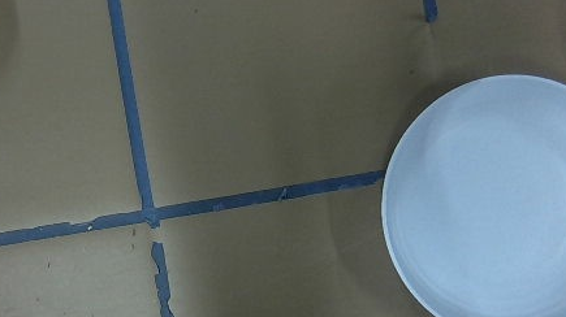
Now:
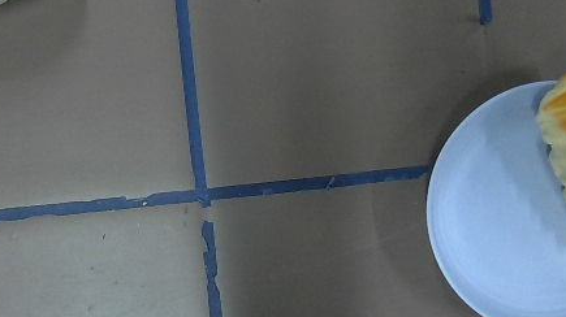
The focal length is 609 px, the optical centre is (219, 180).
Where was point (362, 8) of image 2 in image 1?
[303, 12]
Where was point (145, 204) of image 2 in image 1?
[90, 228]
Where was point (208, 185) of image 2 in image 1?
[156, 204]
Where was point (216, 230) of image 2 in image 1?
[167, 251]
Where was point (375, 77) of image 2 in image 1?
[321, 82]
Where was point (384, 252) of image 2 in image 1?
[343, 264]
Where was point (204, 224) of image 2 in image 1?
[154, 245]
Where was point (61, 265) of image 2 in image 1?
[6, 298]
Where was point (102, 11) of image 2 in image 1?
[33, 30]
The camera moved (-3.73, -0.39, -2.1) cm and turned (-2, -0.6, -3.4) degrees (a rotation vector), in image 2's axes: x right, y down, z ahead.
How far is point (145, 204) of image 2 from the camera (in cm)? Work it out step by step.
In image 1: (90, 228)
Lens distortion: small
Without the rotation = (90, 228) rotated by (2, 0.6, 3.4) degrees = (95, 199)
Parallax in x = 95 - 145 = -50 px
Pixels from centre = 95 - 219 = -124 px
Depth = (focal length * move right - pixels from centre * move ahead) / parallax = (609 * (-3.73) - (-124) * (-2.1)) / (-50) = (-2271.57 - 260.4) / (-50) = -2531.97 / (-50) = 50.6 cm
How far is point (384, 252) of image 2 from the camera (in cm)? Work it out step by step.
In image 1: (343, 264)
Lens distortion: small
Without the rotation = (343, 264) rotated by (2, 0.6, 3.4) degrees = (345, 250)
Parallax in x = 345 - 384 = -39 px
Pixels from centre = 345 - 219 = 126 px
Depth = (focal length * move right - pixels from centre * move ahead) / parallax = (609 * (-3.73) - 126 * (-2.1)) / (-39) = (-2271.57 - (-264.6)) / (-39) = -2006.97 / (-39) = 51.5 cm
